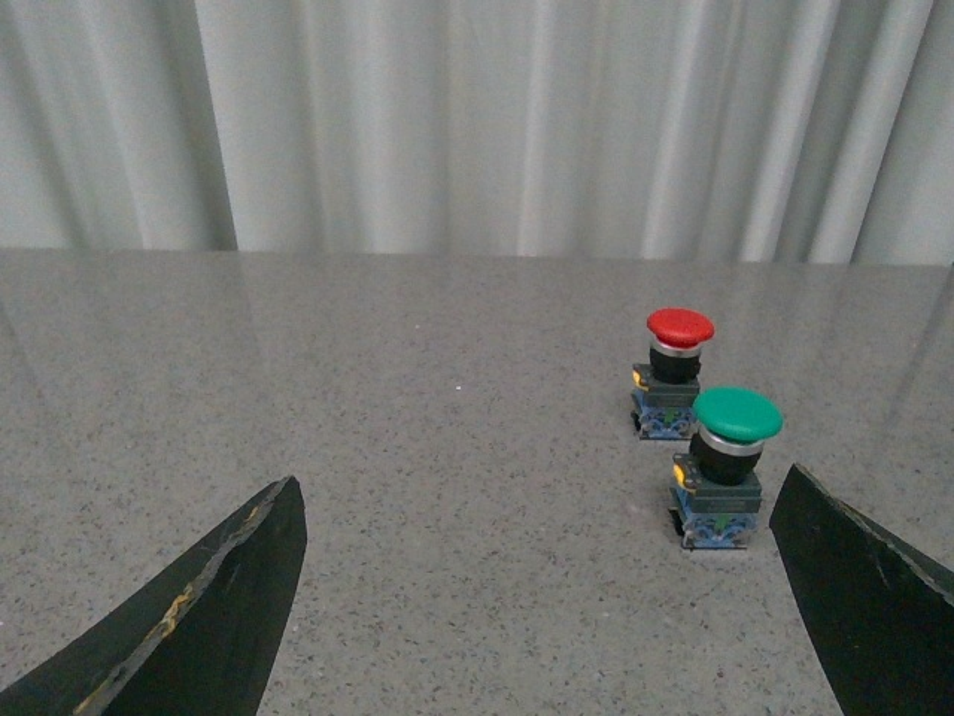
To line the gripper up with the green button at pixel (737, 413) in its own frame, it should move 4 in to the right and 3 in down.
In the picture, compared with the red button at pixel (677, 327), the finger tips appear lower.
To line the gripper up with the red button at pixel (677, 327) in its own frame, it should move 4 in to the right and 3 in down.
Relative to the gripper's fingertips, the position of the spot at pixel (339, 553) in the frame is lower.
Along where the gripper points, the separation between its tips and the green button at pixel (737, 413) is 5 in.
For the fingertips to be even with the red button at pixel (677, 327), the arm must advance 9 in.
